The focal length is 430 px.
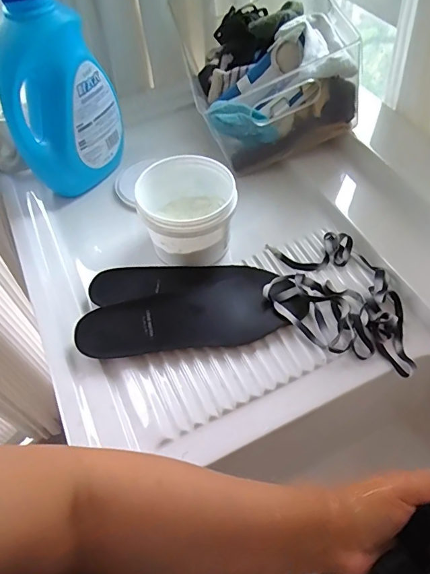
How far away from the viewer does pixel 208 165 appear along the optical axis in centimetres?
58.3

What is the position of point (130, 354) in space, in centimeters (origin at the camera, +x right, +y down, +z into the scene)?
(-9.6, 7.8, 49.6)

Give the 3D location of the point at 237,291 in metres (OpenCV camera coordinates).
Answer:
(0.029, 0.006, 0.539)

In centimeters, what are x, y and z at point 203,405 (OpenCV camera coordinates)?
(-1.2, 13.0, 46.9)

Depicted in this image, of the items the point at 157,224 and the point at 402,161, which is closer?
the point at 157,224

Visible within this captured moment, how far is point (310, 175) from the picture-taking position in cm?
71.9

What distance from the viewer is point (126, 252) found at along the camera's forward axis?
65.0 centimetres

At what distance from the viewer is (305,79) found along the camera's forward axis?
59.7cm

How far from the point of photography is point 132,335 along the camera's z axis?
0.50 m

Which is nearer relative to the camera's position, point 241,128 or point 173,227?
point 173,227

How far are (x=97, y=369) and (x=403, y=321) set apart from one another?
374 millimetres

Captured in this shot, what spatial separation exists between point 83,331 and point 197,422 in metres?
0.17

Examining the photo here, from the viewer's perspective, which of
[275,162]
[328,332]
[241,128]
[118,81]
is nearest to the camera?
[328,332]

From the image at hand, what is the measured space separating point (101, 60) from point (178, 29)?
15.1 centimetres

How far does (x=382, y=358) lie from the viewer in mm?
502

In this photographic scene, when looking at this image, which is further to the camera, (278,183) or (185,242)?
(278,183)

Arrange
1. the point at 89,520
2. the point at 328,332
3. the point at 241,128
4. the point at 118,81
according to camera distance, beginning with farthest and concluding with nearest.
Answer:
the point at 118,81
the point at 241,128
the point at 328,332
the point at 89,520

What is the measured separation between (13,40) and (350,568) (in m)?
0.66

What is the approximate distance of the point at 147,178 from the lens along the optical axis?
573mm

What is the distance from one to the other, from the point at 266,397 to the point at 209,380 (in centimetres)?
6.6

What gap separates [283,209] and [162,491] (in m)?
0.56

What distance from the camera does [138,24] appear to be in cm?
77.1

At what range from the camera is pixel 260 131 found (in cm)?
64.4
